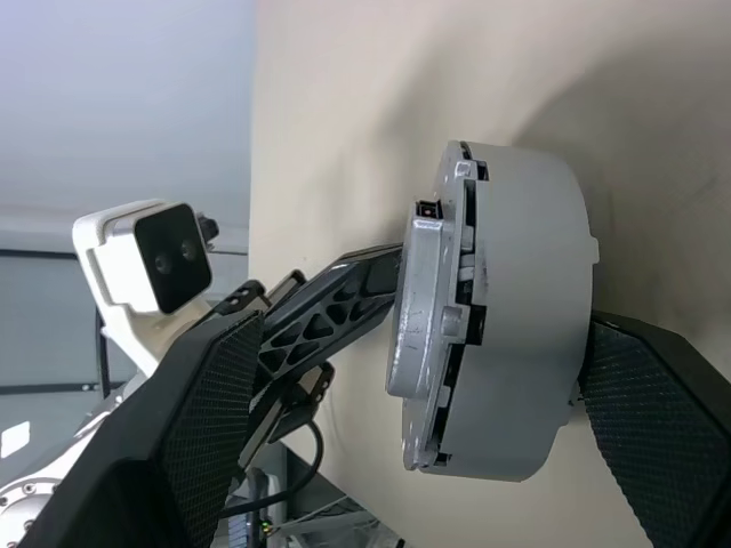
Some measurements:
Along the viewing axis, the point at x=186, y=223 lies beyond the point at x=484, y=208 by 8.9 cm.
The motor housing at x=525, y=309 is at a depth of 8.3 cm.
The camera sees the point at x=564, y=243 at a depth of 8.6 cm.
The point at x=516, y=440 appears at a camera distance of 9.4 cm.
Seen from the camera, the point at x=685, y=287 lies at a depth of 10.2 cm.
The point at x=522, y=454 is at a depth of 9.7 cm.
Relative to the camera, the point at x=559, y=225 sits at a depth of 8.7 cm.
